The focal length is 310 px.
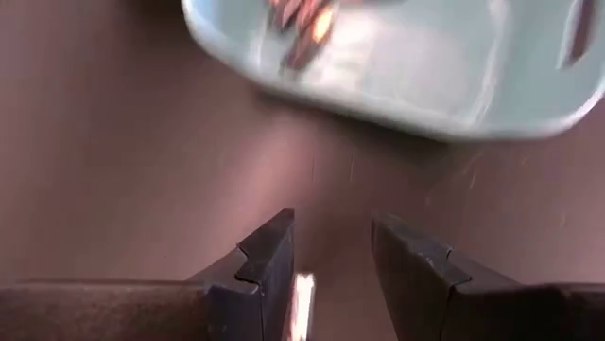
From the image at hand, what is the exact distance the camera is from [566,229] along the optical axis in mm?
218

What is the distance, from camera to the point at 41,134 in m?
0.234

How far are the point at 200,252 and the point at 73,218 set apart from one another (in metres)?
0.102

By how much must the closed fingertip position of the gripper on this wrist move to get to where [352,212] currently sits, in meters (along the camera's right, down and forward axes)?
(0.024, 0.009, 0.117)

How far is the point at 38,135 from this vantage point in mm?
234

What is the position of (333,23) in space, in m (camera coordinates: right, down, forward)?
(0.021, -0.114, 0.231)

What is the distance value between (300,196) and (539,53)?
0.190 meters

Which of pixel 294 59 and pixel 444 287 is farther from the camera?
pixel 294 59

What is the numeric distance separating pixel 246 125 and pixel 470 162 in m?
0.172

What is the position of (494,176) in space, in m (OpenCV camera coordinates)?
(0.139, 0.001, 0.223)

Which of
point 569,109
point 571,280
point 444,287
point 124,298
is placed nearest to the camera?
point 124,298

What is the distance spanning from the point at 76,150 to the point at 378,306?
10.04 inches

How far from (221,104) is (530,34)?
0.761 ft

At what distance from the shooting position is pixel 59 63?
0.788 feet

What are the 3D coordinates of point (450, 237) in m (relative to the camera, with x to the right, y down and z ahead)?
(0.105, 0.045, 0.220)

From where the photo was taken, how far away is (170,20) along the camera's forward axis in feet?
0.802

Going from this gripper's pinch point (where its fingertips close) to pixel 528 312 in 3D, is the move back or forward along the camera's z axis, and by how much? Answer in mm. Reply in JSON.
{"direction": "back", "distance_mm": 69}

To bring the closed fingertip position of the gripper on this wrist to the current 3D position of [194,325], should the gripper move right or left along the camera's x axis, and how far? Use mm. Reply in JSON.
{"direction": "left", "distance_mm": 23}

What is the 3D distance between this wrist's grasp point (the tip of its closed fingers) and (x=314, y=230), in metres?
0.117

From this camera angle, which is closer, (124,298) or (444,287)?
(124,298)

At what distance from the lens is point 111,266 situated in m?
0.226

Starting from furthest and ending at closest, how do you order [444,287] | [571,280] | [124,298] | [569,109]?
[571,280], [569,109], [444,287], [124,298]

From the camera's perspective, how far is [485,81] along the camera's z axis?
22.7cm

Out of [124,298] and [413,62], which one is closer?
[124,298]

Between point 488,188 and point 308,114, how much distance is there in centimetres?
14.3

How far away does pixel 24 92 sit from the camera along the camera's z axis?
0.237m

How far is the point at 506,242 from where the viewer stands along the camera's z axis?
218 mm
